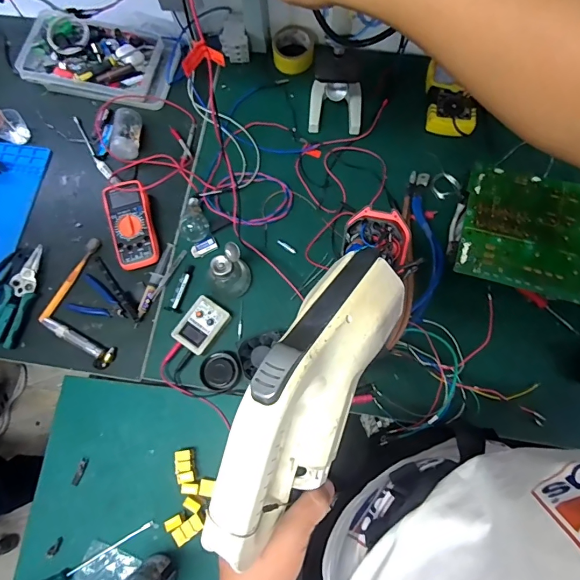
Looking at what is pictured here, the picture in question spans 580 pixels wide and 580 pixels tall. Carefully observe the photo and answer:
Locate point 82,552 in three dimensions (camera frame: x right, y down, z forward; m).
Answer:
(-0.349, 0.442, 0.687)

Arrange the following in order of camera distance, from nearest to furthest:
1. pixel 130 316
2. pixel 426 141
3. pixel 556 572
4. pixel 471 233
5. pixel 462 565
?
pixel 556 572 → pixel 462 565 → pixel 471 233 → pixel 130 316 → pixel 426 141

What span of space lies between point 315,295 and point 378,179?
0.615m

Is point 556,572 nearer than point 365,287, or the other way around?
point 556,572

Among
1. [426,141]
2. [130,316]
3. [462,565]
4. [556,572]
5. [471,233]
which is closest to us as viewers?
[556,572]

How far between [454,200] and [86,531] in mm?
919

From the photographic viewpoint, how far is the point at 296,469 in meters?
0.306

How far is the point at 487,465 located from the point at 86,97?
3.469 ft

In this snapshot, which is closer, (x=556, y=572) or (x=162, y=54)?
(x=556, y=572)

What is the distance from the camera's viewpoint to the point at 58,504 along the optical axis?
70.1 cm

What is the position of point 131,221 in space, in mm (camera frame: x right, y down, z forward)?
(-310, -134, 808)

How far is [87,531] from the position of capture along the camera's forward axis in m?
0.692

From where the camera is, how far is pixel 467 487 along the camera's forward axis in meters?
0.358

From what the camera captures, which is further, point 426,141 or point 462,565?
point 426,141

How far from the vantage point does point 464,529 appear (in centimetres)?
32.7

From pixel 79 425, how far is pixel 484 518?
2.229 feet

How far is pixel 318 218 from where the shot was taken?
2.744 feet

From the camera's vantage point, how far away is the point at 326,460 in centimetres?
31.5

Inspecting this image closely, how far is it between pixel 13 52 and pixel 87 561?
3.707 ft

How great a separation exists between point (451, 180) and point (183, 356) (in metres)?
0.640

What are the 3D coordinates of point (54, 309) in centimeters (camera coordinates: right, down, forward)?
(-46.0, 3.9, 80.6)

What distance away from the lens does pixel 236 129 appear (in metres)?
0.878

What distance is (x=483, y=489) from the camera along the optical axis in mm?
348
